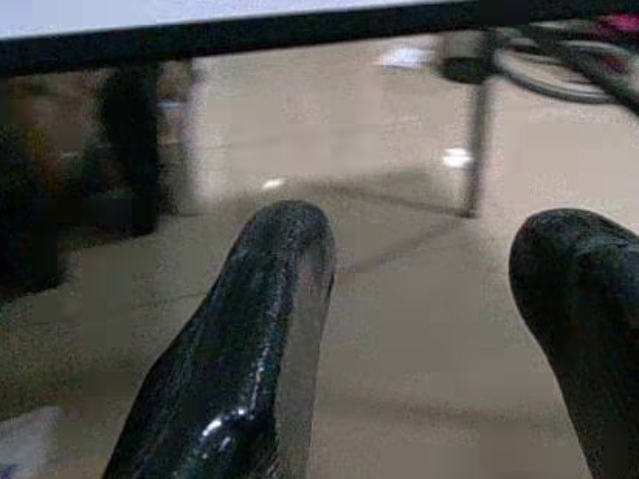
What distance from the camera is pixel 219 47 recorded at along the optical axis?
371 mm

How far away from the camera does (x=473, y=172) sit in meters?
1.232

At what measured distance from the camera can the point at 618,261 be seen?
0.074 m

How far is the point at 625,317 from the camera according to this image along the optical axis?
68 mm

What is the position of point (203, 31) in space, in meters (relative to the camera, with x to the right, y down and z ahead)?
(-0.066, -0.119, 0.358)

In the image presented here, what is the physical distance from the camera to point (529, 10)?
39.6cm

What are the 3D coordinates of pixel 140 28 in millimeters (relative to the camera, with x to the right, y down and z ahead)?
(-98, -116, 348)

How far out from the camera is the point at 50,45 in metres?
0.345

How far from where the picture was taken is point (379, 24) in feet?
1.242

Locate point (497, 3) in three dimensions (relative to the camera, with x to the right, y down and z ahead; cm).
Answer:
(11.4, -15.2, 38.6)

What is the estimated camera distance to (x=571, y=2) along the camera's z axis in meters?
0.398

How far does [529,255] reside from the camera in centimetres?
9.8
